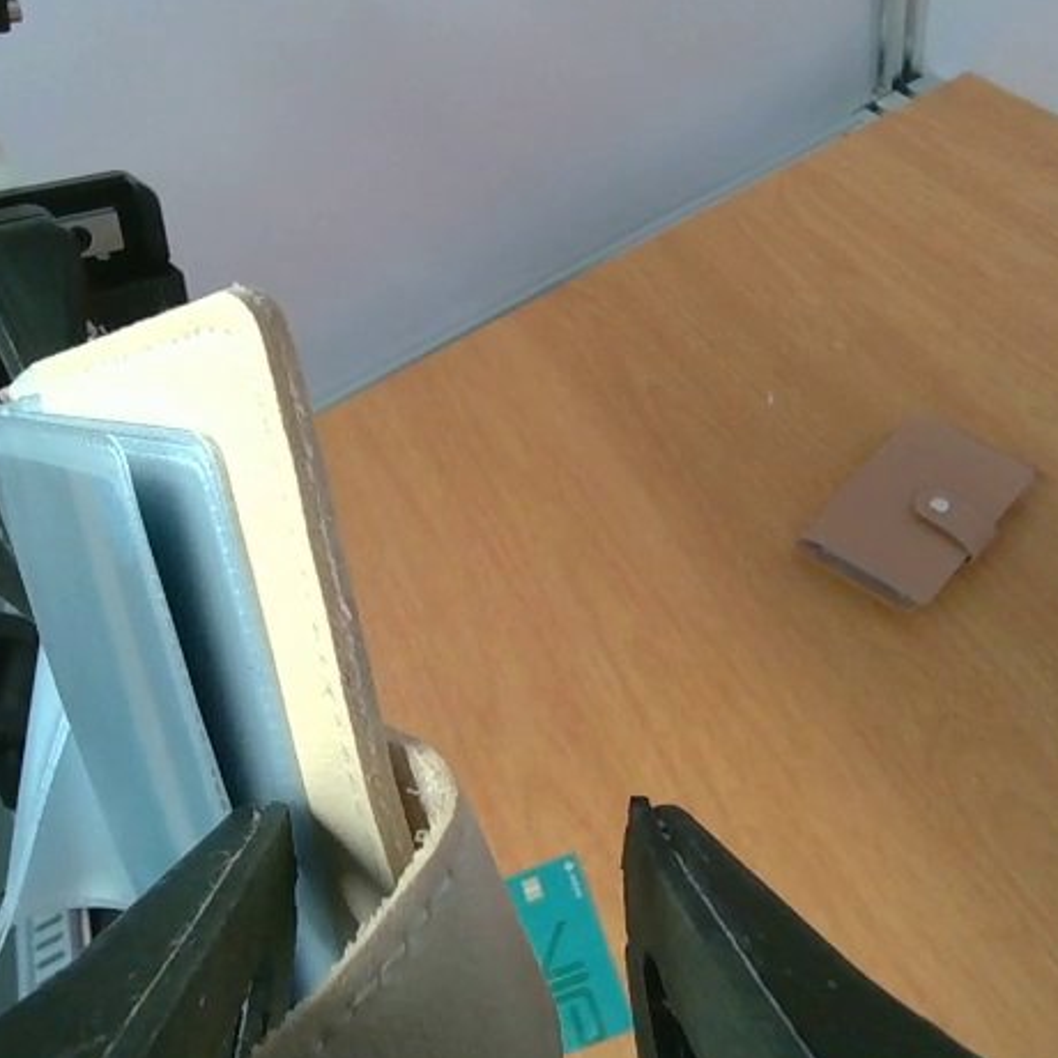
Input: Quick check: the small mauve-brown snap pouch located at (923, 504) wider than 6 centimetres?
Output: yep
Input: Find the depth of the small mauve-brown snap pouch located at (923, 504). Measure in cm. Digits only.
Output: 48.5
